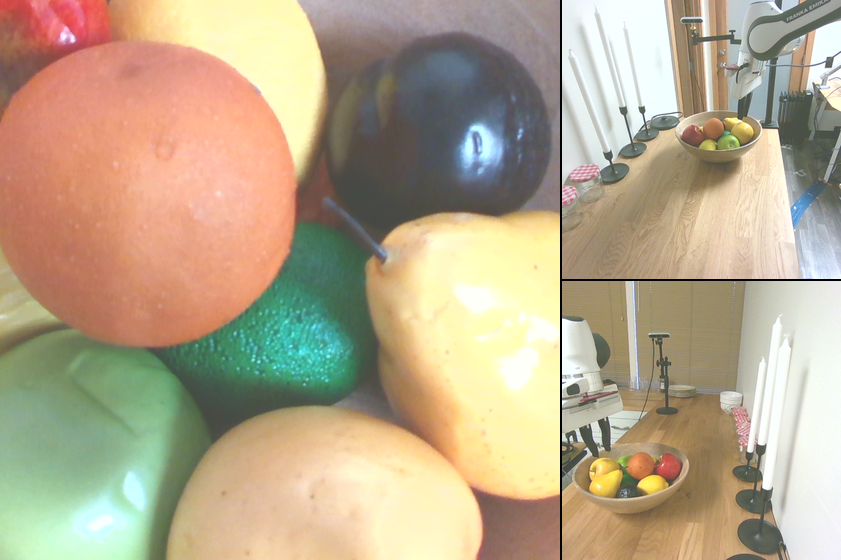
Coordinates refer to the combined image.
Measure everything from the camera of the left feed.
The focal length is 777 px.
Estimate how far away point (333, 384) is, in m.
0.22
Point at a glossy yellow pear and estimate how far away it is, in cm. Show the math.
Location: (503, 353)
Opposite edges: (487, 217), (487, 492)
Span in pixels = 492 - 217 = 275 px
Real span ≈ 7.3 cm
Distance from the camera = focal length * real span / span in pixels = 777 * 7.3 / 275 = 20.6 cm
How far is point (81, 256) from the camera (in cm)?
16.9
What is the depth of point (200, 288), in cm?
17.6
